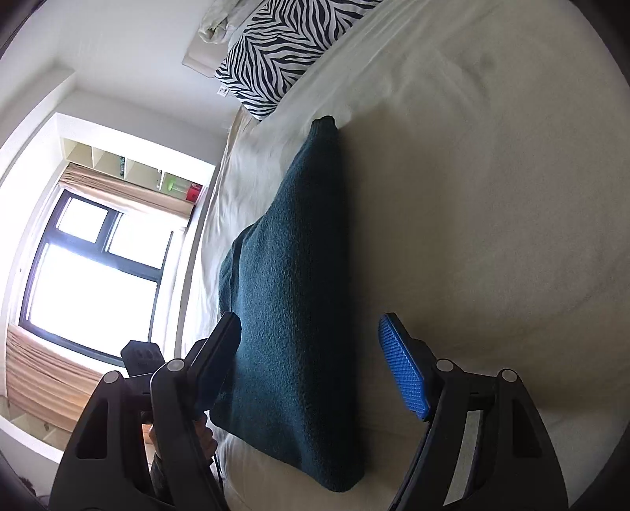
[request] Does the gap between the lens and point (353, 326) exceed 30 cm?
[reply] no
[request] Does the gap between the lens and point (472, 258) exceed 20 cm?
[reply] no
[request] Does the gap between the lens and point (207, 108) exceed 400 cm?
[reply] no
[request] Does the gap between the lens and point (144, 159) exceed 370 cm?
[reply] no
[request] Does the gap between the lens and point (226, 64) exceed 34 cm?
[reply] yes
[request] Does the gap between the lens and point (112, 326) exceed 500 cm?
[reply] no
